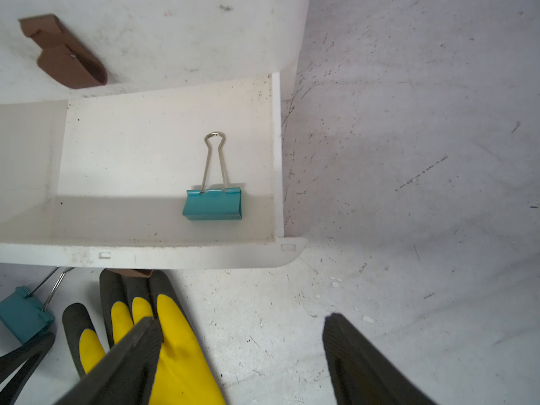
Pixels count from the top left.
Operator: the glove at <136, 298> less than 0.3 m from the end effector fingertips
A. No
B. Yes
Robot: B. Yes
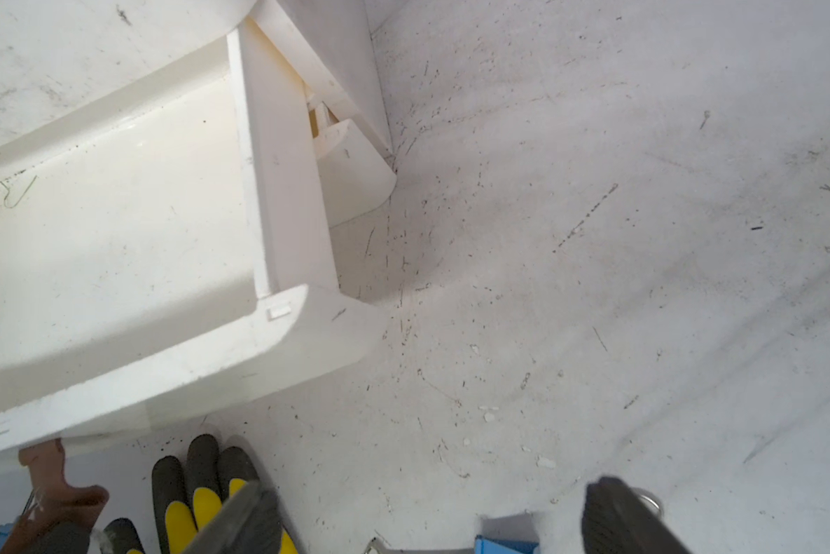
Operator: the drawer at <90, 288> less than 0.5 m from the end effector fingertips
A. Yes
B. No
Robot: A. Yes
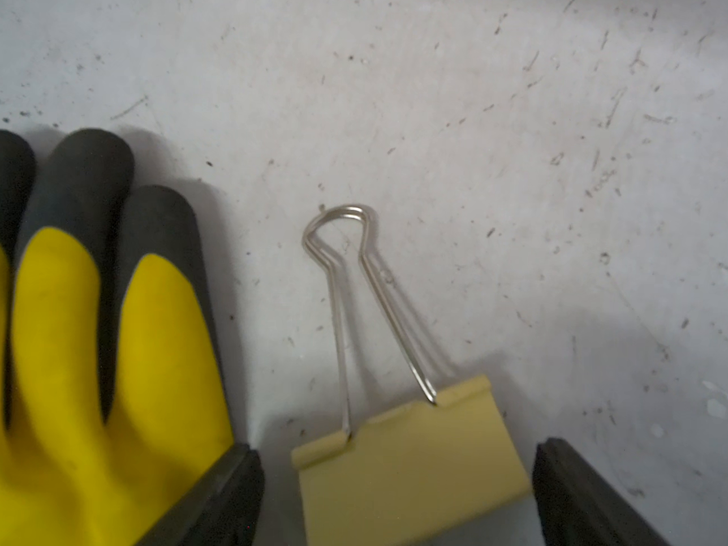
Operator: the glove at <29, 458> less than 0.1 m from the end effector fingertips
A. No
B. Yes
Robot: B. Yes
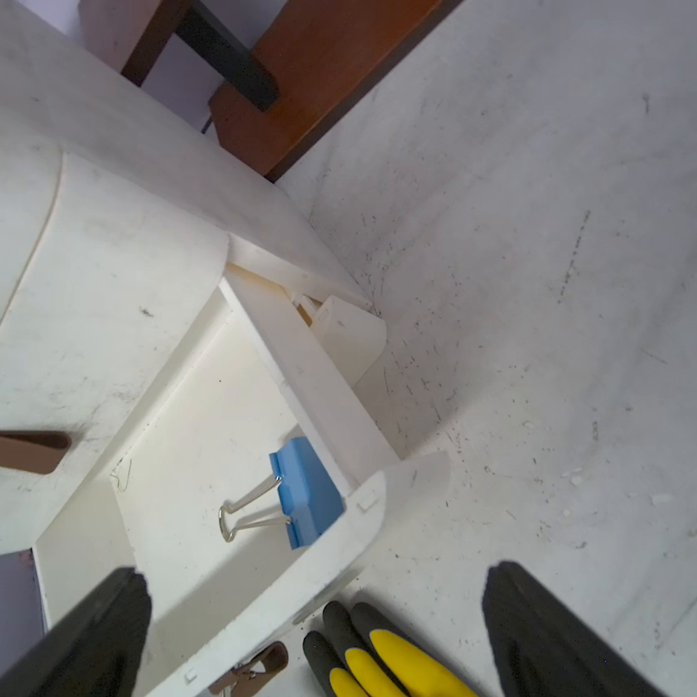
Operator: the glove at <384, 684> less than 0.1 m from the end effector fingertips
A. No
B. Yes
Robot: A. No
